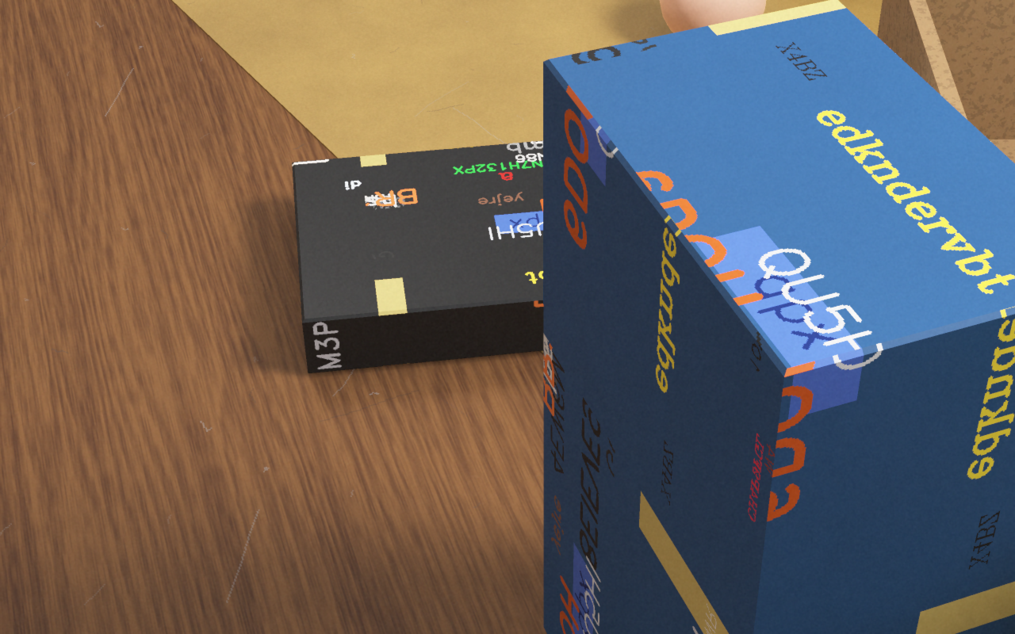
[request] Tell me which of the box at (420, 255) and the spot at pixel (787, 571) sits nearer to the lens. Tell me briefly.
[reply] That's the spot at pixel (787, 571).
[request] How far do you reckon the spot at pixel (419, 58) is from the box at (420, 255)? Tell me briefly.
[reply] ~15.2cm
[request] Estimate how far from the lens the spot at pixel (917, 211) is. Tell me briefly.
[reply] Roughly 28.3cm.
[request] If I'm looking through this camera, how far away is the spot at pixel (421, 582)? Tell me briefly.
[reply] 44.2cm or so.
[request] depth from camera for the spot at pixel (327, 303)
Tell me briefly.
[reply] Close to 49.7cm.
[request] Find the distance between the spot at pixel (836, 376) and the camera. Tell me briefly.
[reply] I'd say 25.7cm.
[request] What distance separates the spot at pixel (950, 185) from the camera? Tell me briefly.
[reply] 28.9cm from the camera.
